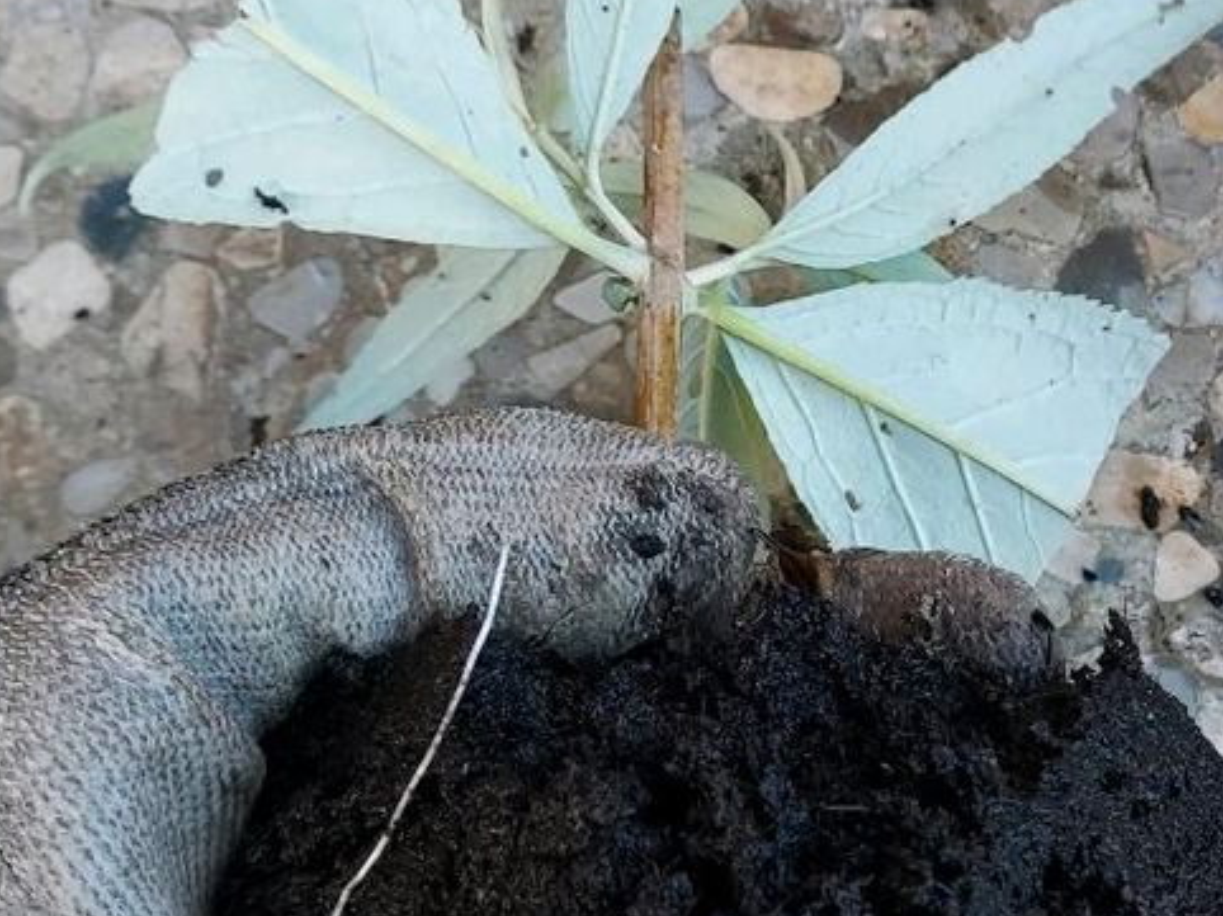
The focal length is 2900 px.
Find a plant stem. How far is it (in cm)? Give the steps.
Location: (660, 239)
Endpoints: (655, 432), (676, 16)
Size in pixels = sqrt((676 - 655)^2 + (432 - 16)^2) = 417 px
Actual size ≈ 4.0 cm
Depth = focal length * actual size / size in pixels = 2900 * 4.0 / 417 = 27.8 cm
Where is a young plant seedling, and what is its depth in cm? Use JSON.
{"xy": [569, 178], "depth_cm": 28.1}
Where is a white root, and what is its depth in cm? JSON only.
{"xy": [341, 912], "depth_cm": 24.4}
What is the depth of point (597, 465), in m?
0.263
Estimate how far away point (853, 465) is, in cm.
28.0
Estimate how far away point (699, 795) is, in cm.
23.4
